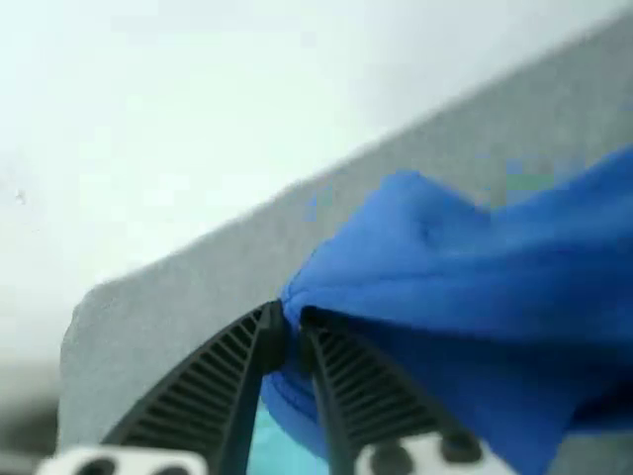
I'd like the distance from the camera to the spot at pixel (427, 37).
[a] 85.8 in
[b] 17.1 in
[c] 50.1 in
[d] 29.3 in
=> [b] 17.1 in
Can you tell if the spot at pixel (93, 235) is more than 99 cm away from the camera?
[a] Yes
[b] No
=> [b] No
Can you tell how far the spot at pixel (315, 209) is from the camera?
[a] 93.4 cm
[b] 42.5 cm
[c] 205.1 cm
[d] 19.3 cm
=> [b] 42.5 cm
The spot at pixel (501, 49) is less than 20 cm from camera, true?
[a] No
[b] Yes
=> [a] No
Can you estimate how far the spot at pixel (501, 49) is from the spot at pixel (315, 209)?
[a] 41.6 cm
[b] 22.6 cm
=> [b] 22.6 cm
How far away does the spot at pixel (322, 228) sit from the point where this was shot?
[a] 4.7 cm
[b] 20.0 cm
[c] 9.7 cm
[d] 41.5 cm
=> [d] 41.5 cm
